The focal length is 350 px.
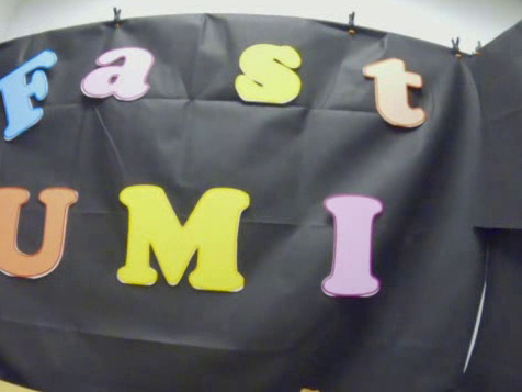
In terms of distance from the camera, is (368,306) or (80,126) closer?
(368,306)

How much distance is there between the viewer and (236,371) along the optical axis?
2.716ft

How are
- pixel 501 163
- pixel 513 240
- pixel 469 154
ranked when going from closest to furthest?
pixel 513 240
pixel 501 163
pixel 469 154

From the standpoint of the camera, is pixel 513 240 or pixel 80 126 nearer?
pixel 513 240

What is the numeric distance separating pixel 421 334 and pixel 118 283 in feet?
2.85

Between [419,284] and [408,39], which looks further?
[408,39]

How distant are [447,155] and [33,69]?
1448 mm

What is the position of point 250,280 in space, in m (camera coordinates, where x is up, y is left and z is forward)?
(-0.251, 0.026, 0.898)

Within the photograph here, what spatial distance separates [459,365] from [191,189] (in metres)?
0.96

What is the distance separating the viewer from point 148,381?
812 millimetres

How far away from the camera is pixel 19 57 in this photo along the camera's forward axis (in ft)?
3.44

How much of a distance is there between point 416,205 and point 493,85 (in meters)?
0.56

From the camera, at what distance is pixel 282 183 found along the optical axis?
967 mm

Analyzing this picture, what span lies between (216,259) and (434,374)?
0.74m

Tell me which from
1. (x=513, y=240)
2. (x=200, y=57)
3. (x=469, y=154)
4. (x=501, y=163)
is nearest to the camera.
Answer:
(x=513, y=240)

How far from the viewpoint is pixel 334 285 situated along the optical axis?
0.89 metres

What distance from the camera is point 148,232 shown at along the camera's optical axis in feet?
3.01

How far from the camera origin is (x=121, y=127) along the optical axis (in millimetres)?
985

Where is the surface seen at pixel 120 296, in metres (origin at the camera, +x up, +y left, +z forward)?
(-0.301, 0.386, 0.875)

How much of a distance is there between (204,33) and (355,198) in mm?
795

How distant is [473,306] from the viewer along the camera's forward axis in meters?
0.84

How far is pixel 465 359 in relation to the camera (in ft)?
2.62

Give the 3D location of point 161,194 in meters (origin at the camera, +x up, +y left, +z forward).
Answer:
(0.010, 0.269, 0.944)
